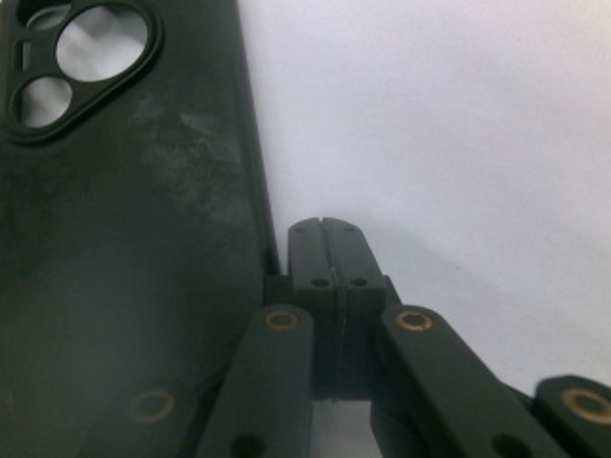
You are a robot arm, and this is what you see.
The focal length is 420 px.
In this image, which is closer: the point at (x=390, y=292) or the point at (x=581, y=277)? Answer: the point at (x=390, y=292)
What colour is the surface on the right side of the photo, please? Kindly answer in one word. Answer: White
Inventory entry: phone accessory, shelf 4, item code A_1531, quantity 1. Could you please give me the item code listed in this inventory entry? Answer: A_1531
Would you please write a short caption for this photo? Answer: Closed gripper beside a phone case
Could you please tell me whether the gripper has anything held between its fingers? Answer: No, nothing between them
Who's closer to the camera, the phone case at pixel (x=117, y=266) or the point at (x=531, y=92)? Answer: the phone case at pixel (x=117, y=266)
